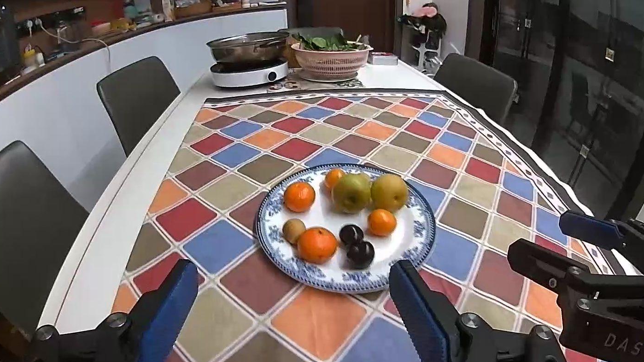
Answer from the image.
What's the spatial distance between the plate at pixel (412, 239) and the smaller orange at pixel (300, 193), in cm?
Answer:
14.5
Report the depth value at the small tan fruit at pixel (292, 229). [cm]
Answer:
30.9
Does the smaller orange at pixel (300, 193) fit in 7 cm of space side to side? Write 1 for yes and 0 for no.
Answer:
1
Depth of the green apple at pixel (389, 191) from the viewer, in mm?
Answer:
328
